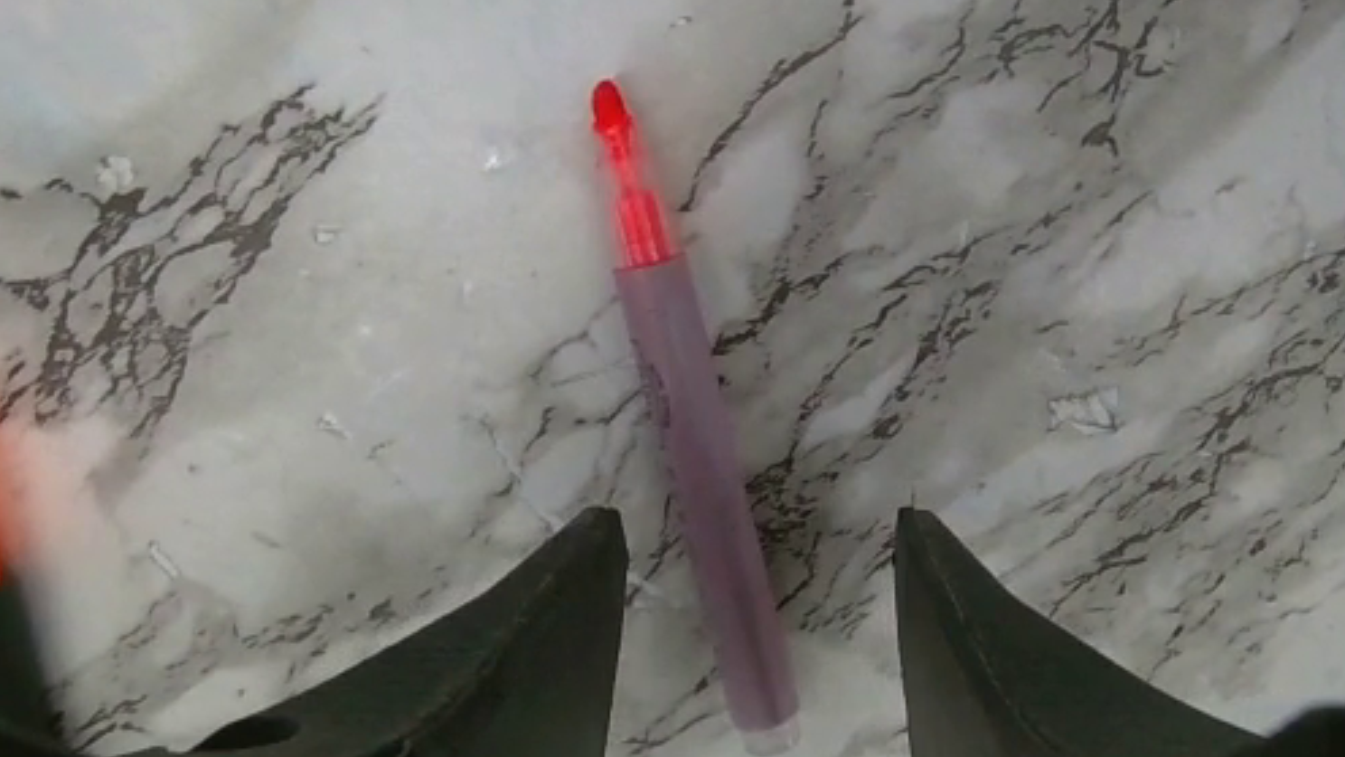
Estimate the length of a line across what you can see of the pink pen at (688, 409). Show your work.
Actual size ≈ 11.2 cm
Edge pixels: (602, 82), (779, 749)
Apparent size = √((779 - 602)² + (749 - 82)²) = 690 px
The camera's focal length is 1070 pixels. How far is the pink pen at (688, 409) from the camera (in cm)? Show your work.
Depth = focal length · actual size / apparent size = 1070 · 11.2 / 690 = 17.4 cm
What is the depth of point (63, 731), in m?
0.173
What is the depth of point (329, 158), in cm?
15.3
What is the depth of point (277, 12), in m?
0.147
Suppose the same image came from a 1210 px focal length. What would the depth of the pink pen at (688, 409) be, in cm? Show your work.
Depth = focal length · actual size / apparent size = 1210 · 11.2 / 690 = 19.6 cm
